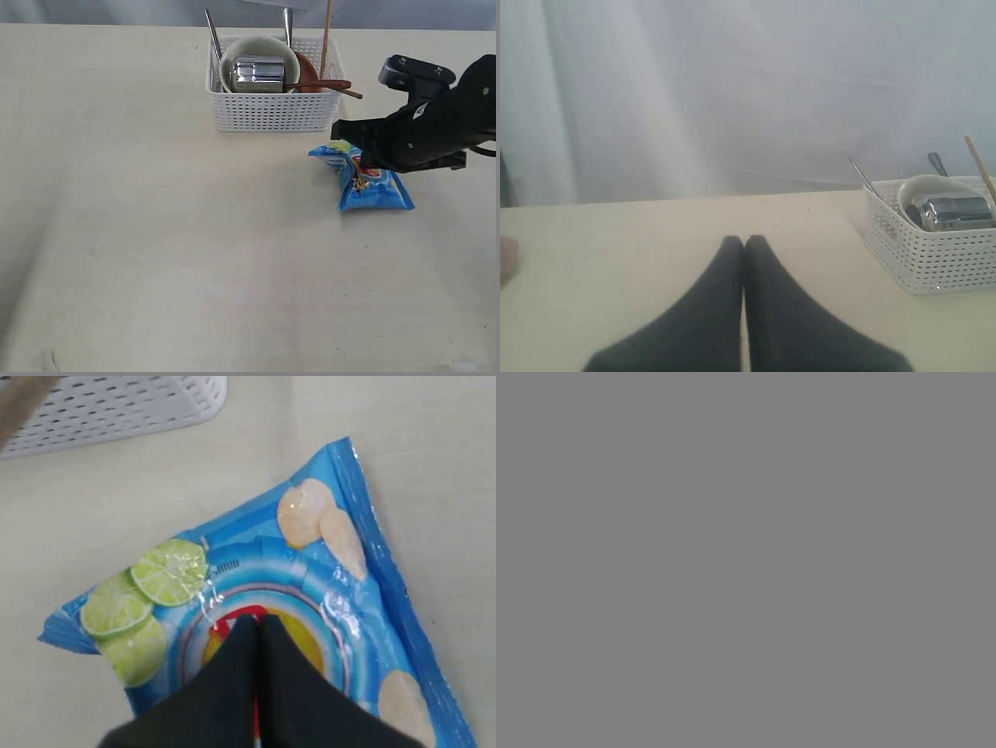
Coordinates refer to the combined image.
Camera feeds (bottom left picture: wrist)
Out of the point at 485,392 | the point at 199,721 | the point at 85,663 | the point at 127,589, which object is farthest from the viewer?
the point at 85,663

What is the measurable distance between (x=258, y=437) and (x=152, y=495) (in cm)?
6.1

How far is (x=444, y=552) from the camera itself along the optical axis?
0.158 m

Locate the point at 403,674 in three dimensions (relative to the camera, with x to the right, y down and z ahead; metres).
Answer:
(0.056, 0.046, 0.137)

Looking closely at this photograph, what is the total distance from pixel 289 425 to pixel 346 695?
120mm

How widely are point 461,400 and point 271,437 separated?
0.082 meters

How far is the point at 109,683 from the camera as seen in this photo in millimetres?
189

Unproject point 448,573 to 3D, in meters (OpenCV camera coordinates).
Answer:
(0.082, 0.011, 0.157)

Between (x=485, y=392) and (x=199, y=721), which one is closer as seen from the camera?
(x=199, y=721)

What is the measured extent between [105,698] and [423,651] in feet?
0.481

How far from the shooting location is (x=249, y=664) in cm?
8.6

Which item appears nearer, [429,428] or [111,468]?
[429,428]

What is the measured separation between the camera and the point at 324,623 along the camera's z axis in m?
0.138

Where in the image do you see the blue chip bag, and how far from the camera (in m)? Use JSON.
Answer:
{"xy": [325, 562], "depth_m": 0.142}

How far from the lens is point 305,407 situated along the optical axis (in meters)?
0.181

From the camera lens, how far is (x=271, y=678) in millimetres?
80

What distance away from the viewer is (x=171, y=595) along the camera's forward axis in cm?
13.6

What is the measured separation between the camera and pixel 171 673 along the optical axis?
12.9cm
